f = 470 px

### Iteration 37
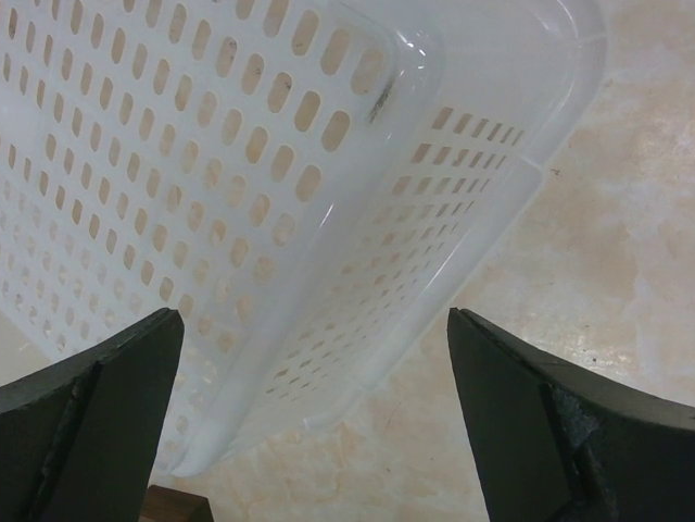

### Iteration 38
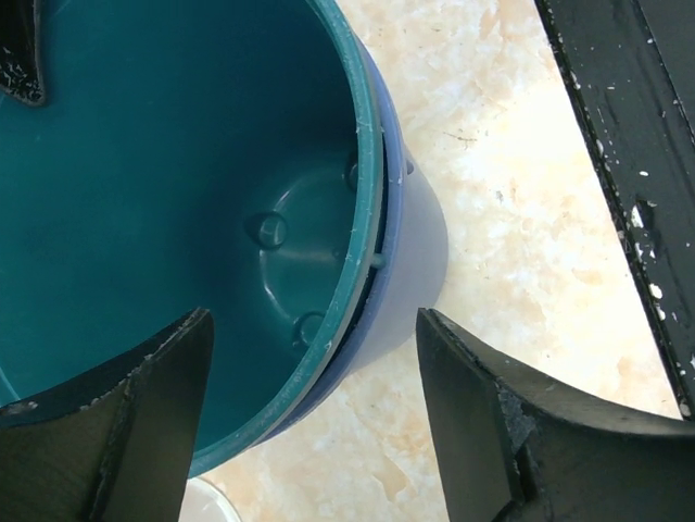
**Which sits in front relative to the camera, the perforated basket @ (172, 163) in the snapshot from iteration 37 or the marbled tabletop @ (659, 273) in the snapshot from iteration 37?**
perforated basket

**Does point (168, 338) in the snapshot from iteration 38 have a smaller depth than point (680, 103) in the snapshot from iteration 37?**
yes

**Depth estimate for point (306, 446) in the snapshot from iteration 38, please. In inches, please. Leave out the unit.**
19.2

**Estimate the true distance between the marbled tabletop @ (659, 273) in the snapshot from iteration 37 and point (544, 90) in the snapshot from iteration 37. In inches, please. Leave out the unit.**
3.3

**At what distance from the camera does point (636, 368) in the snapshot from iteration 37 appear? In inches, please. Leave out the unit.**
8.0

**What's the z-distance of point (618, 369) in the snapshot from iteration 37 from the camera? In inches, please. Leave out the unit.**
8.1

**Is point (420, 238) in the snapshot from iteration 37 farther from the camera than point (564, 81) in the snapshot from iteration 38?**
no

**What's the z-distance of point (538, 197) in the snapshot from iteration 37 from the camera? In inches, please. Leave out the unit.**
7.8

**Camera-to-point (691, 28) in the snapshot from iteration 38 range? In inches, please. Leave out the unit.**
15.3

